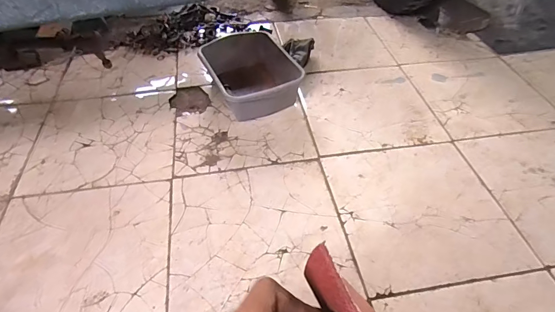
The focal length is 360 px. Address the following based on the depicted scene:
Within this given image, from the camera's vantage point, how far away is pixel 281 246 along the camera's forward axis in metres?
0.830

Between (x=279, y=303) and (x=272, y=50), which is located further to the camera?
(x=272, y=50)

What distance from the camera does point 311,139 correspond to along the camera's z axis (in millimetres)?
1060

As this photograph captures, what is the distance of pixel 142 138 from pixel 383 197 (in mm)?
707

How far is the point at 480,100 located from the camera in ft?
3.903

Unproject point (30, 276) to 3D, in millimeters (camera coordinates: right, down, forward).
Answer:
(-528, 256, 778)

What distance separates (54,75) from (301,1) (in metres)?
1.075

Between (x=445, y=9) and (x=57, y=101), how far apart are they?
59.90 inches

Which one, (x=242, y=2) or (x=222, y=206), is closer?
(x=222, y=206)

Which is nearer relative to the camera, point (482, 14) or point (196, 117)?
point (196, 117)

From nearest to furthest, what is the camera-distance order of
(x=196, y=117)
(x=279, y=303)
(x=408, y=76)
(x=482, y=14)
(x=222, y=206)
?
(x=279, y=303) < (x=222, y=206) < (x=196, y=117) < (x=408, y=76) < (x=482, y=14)

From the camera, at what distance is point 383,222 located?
87.0 centimetres

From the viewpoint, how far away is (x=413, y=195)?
925 mm

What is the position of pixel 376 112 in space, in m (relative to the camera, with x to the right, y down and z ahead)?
(0.310, -0.138, 1.145)

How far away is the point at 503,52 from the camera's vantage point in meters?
1.403

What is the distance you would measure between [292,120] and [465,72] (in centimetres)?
67.9

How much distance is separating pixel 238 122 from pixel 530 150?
2.770 feet

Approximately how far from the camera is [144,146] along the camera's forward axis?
1.059 metres

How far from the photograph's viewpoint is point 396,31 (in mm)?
1497

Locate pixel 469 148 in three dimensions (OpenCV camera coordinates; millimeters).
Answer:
(547, -22, 1038)

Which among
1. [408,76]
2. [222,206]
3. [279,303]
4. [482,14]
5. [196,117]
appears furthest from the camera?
[482,14]

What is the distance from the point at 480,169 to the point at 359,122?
1.149 ft

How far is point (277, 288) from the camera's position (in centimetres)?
21.3
